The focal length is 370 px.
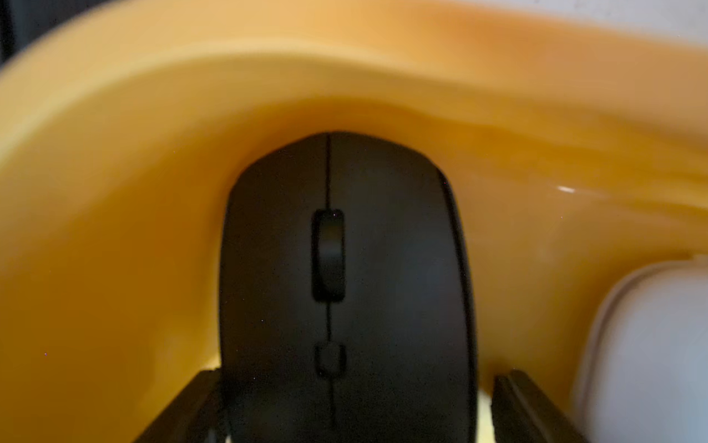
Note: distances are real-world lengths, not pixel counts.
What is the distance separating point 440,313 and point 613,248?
0.157 feet

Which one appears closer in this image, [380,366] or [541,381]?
[380,366]

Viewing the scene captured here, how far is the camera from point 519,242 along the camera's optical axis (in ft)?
0.306

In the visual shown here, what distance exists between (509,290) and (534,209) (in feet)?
0.069

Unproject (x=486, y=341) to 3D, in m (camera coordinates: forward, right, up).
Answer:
(0.102, 0.036, -0.029)

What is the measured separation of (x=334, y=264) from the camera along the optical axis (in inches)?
3.13

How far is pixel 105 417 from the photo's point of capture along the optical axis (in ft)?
0.291

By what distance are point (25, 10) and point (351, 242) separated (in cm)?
8.8

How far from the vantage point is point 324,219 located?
79 mm

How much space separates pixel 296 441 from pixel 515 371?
0.054 m

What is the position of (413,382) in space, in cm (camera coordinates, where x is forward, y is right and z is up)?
(8.1, 1.3, -3.1)

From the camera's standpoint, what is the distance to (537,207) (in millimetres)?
90

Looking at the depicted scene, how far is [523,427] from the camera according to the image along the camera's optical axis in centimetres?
8.4

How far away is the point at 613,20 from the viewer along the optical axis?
78 millimetres

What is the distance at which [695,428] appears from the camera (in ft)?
0.239

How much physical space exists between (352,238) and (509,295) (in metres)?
0.047

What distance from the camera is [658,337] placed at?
0.073 meters

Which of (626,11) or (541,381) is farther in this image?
(541,381)

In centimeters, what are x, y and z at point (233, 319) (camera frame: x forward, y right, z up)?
(8.7, -2.6, -2.0)

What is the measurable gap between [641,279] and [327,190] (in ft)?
0.222
